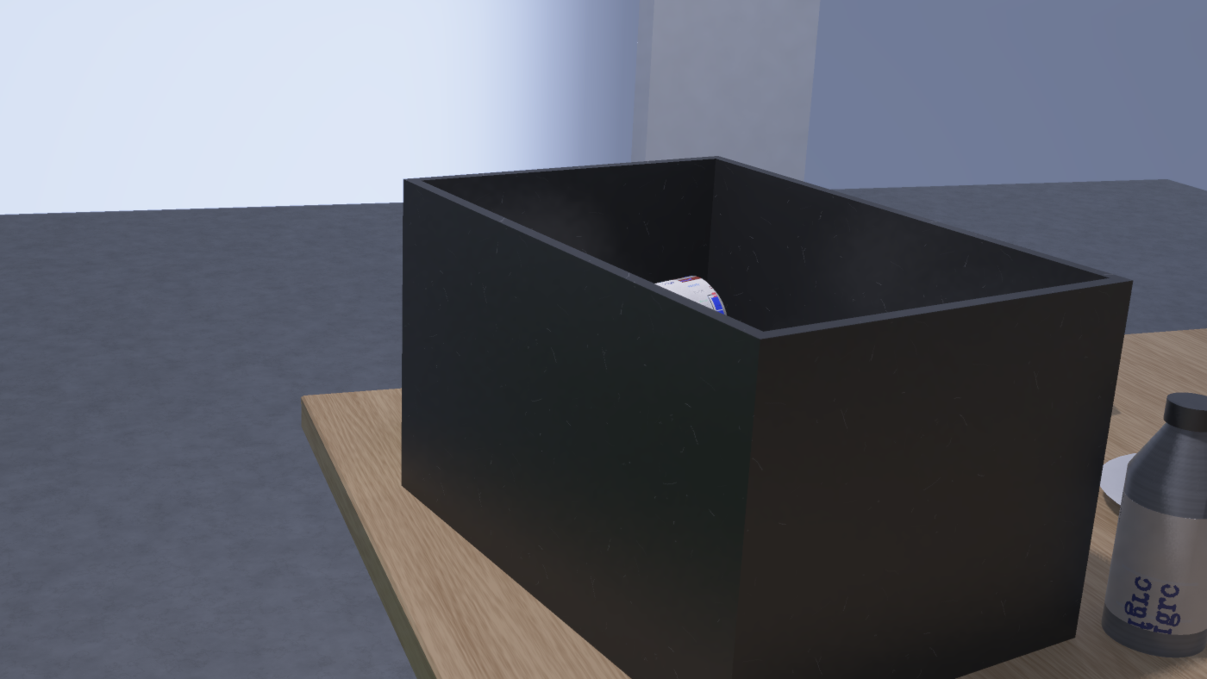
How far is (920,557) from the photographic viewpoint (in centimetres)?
77.2

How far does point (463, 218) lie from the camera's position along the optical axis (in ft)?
2.963

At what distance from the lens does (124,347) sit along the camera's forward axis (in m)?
3.848

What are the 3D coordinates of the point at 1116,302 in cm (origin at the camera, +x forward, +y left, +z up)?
(80.1, -28.0, 2.0)

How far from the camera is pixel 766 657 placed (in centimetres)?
73.0

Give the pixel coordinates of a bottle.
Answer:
(1163, 539)

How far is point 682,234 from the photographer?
3.603 feet

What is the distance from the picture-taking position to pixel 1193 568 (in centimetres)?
83.5

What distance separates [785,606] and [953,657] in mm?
140

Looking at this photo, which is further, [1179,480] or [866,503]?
[1179,480]

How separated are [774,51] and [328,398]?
1943 mm

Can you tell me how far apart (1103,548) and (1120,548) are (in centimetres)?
13.8

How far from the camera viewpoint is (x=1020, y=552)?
0.818 meters

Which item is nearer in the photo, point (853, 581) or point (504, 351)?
point (853, 581)

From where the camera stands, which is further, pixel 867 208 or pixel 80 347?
pixel 80 347

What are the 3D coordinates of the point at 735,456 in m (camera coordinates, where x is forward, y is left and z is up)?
(0.695, -0.063, -0.055)

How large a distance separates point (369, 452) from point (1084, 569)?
1.687ft

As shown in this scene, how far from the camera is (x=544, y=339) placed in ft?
2.744
